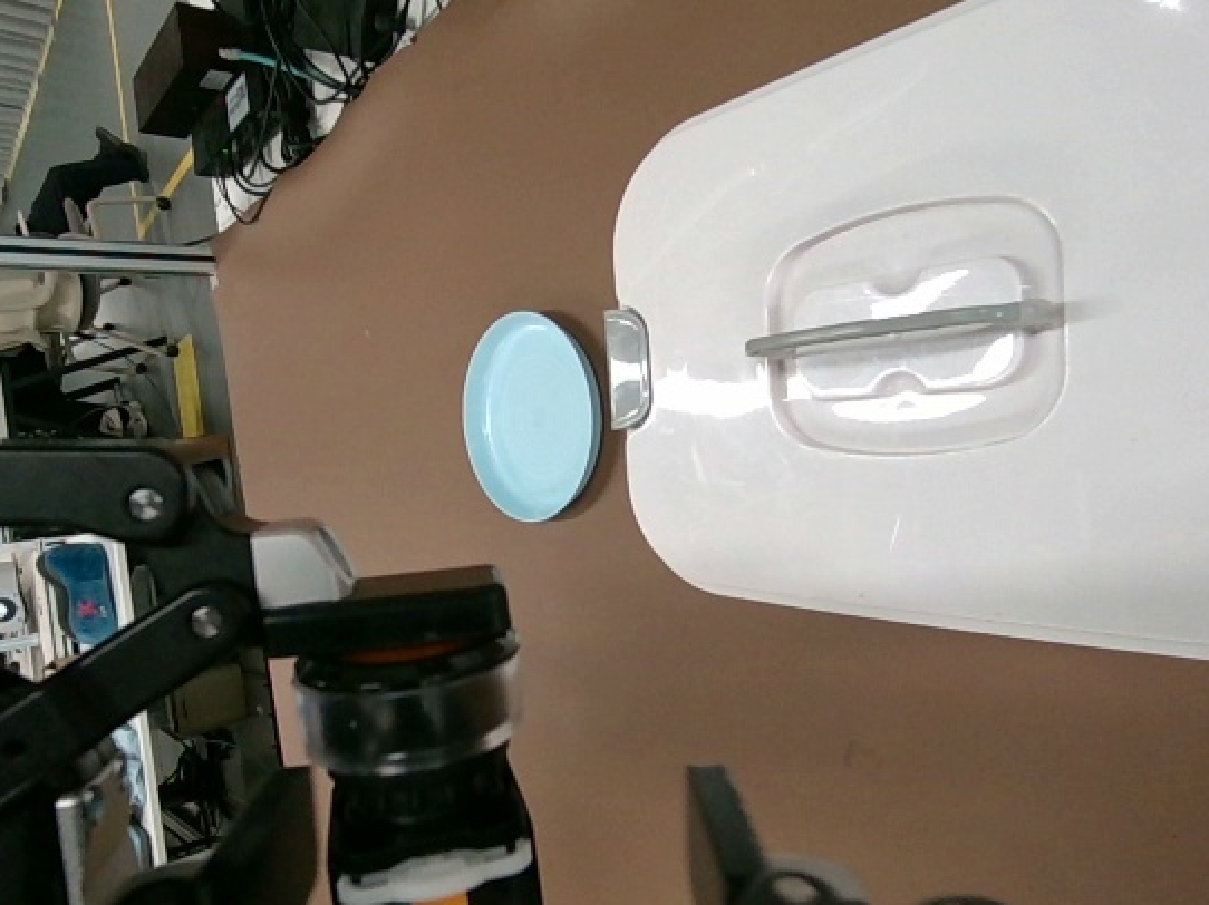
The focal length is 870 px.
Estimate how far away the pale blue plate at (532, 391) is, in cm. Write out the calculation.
Actual size ≈ 18.1 cm
Opposite edges: (533, 313), (533, 520)
Size in pixels = 520 − 313 = 207 px
Depth = focal length × actual size / size in pixels = 870 × 18.1 / 207 = 76.1 cm
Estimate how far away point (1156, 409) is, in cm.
28.4
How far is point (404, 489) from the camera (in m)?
0.978
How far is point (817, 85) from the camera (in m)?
0.367
